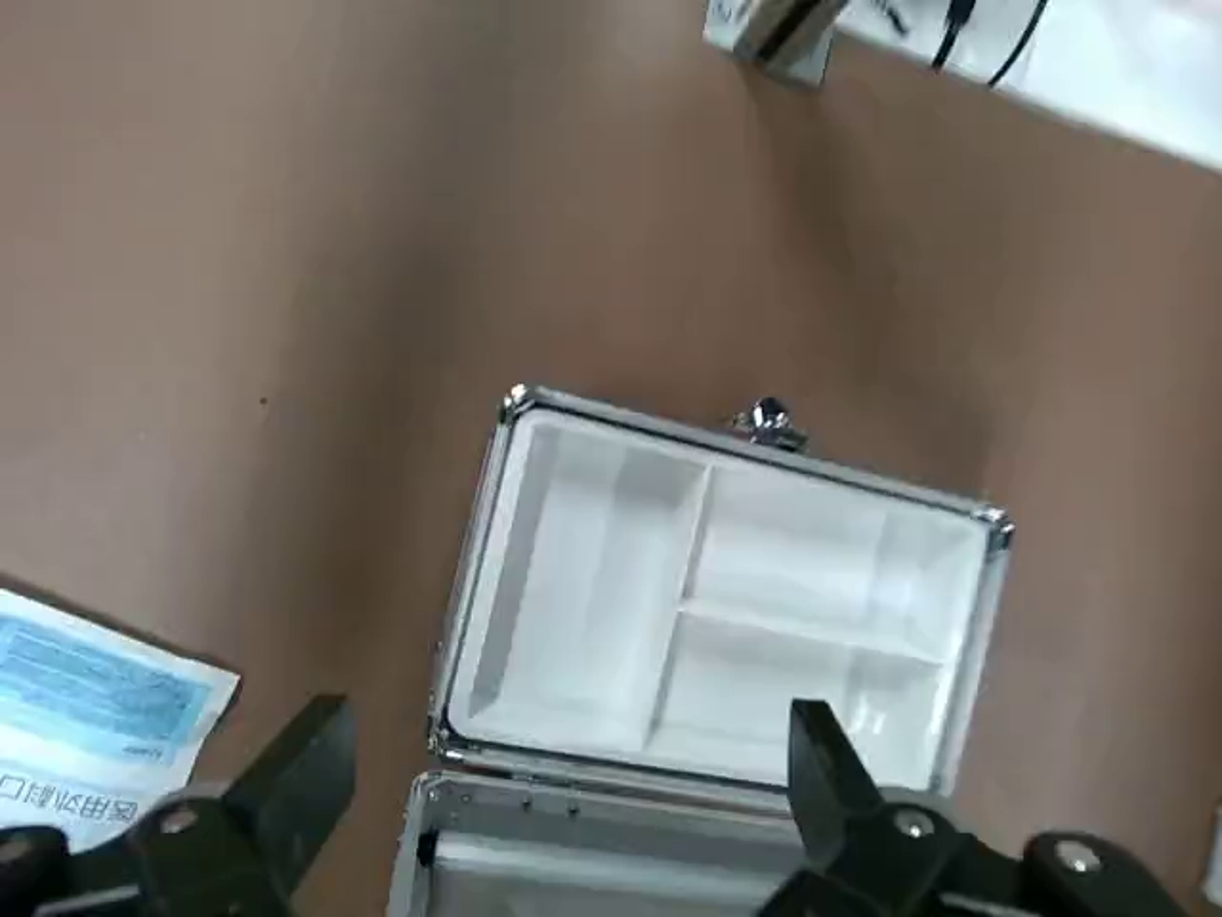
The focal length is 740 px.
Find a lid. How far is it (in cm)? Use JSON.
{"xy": [669, 581], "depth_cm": 35.3}
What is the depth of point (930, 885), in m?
0.084
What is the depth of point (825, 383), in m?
0.460
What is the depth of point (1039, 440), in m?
0.492
